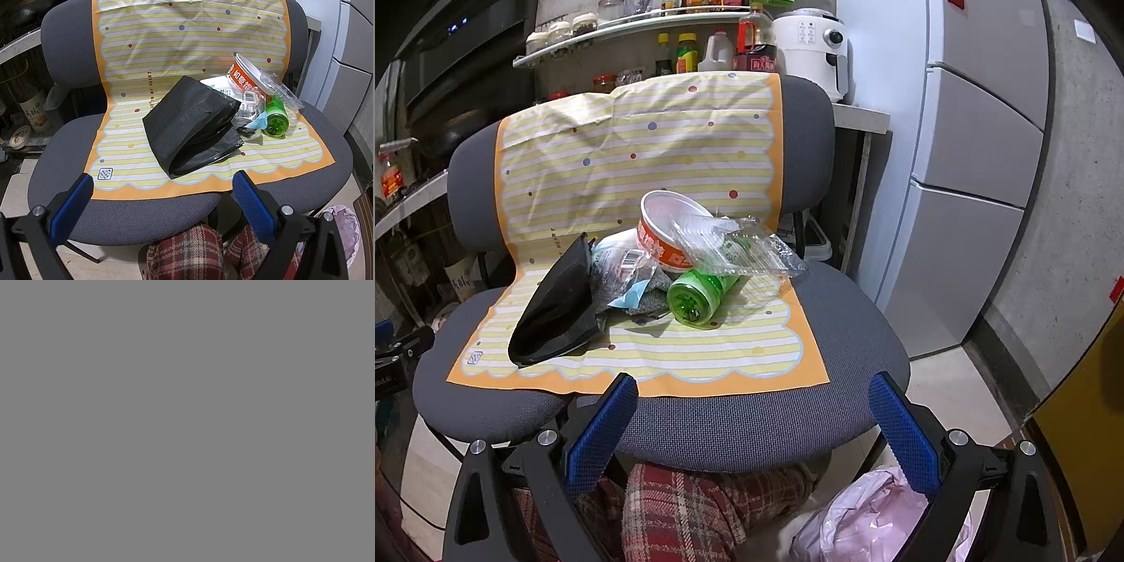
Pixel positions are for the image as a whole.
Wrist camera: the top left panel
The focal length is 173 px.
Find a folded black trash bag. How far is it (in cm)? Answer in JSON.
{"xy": [191, 128], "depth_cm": 30.4}
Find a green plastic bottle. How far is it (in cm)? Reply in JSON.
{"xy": [277, 120], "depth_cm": 32.8}
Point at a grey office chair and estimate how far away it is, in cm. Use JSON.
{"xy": [118, 218], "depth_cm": 25.7}
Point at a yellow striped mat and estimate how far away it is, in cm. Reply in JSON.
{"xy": [135, 139], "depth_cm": 39.7}
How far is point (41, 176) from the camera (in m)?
0.320
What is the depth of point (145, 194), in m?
0.286
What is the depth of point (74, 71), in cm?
43.8
